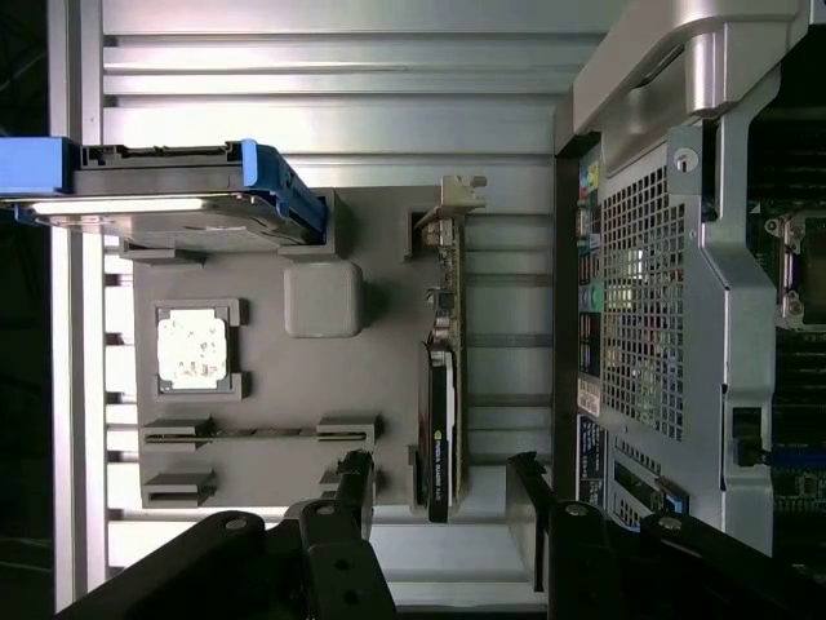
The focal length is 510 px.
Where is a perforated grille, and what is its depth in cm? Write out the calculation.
Position in the image: (643, 226)
Opposite edges: (642, 421), (644, 177)
Size in the image = √((644 - 642)² + (421 - 177)²) = 244 px
Actual size ≈ 11.0 cm
Distance from the camera = focal length · actual size / size in the image = 510 · 11.0 / 244 = 23.0 cm
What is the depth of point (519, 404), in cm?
34.0
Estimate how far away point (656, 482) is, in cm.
21.3
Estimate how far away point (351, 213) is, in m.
0.332
